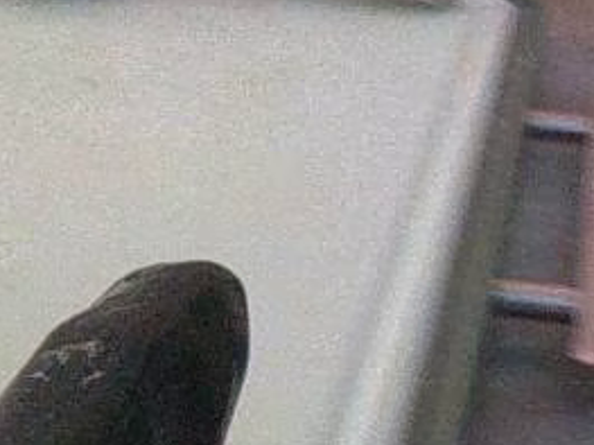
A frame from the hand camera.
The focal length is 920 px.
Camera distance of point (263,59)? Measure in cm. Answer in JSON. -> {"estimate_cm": 29.4}
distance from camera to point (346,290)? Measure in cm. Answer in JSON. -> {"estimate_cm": 19.6}
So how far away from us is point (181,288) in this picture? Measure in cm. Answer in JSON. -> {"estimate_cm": 9.1}
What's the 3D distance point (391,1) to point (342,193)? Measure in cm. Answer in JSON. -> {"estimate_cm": 12.8}
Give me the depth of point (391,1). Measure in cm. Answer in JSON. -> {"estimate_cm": 33.1}
